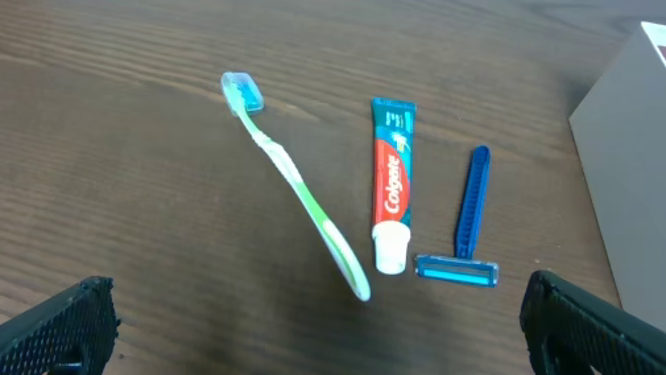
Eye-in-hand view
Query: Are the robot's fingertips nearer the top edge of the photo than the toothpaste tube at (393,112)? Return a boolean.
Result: False
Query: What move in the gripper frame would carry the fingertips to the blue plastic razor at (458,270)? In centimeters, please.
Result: Right by 8.4 centimeters, down by 9.7 centimeters, forward by 11.6 centimeters
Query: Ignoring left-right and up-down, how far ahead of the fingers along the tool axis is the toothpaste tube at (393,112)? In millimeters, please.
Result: 225 millimeters
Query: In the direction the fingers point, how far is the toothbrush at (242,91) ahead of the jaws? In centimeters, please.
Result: 23.2 centimeters
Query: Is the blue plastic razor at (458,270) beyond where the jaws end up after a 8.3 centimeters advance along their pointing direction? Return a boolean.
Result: True
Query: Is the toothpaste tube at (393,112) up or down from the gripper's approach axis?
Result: Down
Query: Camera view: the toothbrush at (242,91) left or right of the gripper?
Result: Left
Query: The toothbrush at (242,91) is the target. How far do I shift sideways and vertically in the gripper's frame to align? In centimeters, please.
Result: Left by 5.0 centimeters, down by 3.1 centimeters
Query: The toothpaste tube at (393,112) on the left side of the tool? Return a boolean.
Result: False
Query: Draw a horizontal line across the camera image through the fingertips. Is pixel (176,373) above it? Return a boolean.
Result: False
